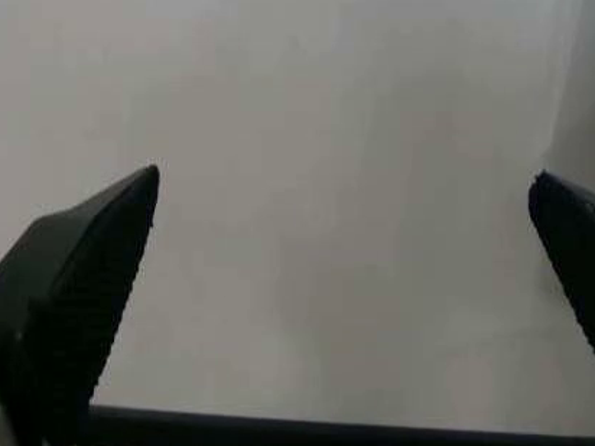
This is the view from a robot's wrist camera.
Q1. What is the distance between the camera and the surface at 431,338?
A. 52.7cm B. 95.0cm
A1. A

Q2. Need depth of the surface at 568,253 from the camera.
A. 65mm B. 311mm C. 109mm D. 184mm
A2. C

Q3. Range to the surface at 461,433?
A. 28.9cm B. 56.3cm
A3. B

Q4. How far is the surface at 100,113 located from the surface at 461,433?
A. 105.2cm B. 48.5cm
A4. B

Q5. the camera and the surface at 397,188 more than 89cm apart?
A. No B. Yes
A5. A

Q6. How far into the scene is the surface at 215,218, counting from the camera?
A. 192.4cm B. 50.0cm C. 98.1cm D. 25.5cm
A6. B

